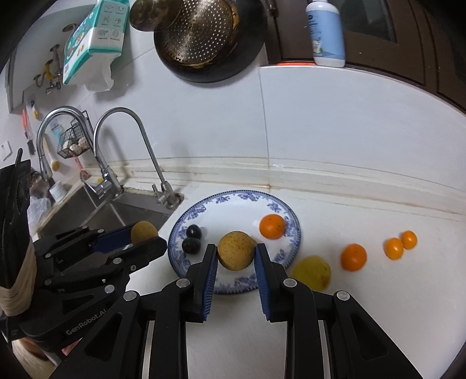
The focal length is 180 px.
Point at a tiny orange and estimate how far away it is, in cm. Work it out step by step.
Pixel: (272, 226)
Opposite edges: (259, 226), (285, 226)
Apparent size = 285 − 259 = 26 px
Physical size ≈ 4.0 cm
Depth = focal length × physical size / apparent size = 180 × 4.0 / 26 = 27.7 cm
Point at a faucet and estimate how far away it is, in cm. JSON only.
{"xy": [167, 196], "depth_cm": 39.2}
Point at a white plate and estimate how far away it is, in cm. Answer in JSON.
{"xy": [240, 209], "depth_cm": 33.5}
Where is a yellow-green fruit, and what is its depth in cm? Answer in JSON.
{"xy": [313, 271], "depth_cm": 17.8}
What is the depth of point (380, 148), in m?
0.24
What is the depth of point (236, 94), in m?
0.29
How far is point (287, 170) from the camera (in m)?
0.34
